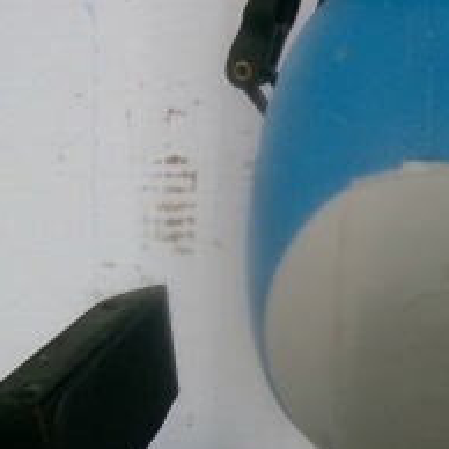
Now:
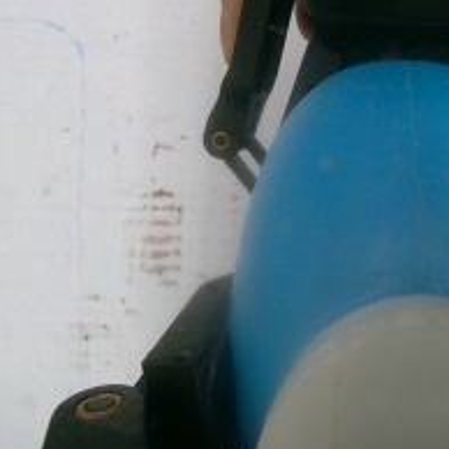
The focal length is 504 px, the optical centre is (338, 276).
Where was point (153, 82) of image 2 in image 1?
[166, 45]
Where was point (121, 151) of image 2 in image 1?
[134, 117]
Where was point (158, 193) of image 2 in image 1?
[172, 159]
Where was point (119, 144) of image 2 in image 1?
[132, 109]
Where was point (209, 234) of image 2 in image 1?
[224, 201]
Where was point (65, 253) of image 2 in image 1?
[80, 220]
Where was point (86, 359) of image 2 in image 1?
hidden
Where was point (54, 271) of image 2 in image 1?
[69, 239]
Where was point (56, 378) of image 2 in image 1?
hidden
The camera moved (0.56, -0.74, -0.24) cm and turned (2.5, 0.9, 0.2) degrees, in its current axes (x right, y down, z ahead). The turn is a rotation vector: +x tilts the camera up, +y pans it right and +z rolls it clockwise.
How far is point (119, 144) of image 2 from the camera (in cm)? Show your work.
In image 1: (132, 109)
Lens distortion: small
Without the rotation = (132, 109) rotated by (-2.5, -0.9, -0.2) degrees = (125, 133)
Shift in y = 133 - 144 = -11 px
Pixels from centre = 133 - 276 = -143 px
Depth = (focal length * move down - pixels from centre * move ahead) / shift = (504 * (-0.74) - (-143) * (-0.24)) / (-11) = (-372.96 - 34.32) / (-11) = -407.28 / (-11) = 37.0 cm
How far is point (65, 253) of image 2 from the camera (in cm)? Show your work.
In image 1: (80, 220)
Lens distortion: small
Without the rotation = (80, 220) rotated by (-2.5, -0.9, -0.2) degrees = (71, 243)
Shift in y = 243 - 253 = -10 px
Pixels from centre = 243 - 276 = -33 px
Depth = (focal length * move down - pixels from centre * move ahead) / shift = (504 * (-0.74) - (-33) * (-0.24)) / (-10) = (-372.96 - 7.92) / (-10) = -380.88 / (-10) = 38.1 cm
